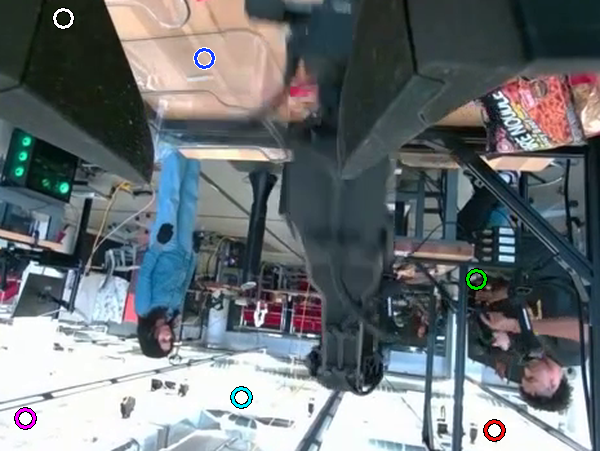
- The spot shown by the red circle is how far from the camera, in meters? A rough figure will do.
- 4.3 m
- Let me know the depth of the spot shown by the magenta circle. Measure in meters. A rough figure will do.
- 4.3 m
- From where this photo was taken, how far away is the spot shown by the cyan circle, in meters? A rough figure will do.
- 4.9 m
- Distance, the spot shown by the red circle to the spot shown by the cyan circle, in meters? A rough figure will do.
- 2.8 m
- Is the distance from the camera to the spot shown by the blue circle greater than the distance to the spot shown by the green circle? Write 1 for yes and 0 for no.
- 0
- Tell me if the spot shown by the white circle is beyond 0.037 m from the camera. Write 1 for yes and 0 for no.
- 1
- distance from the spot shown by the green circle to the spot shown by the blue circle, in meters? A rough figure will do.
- 2.0 m
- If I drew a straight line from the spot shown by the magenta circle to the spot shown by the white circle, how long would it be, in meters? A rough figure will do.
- 5.5 m
